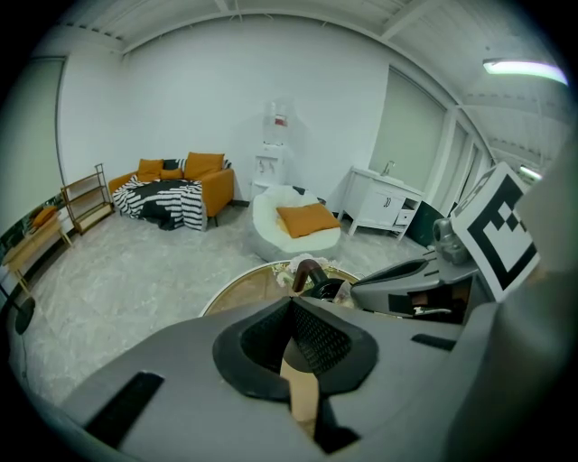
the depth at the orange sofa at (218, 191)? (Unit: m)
1.277m
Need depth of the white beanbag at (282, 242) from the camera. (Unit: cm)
103.4cm
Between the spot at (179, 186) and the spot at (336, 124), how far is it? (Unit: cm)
193.8cm
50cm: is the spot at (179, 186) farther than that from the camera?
yes
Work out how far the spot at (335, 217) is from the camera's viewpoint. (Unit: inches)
78.5in
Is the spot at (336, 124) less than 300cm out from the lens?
yes
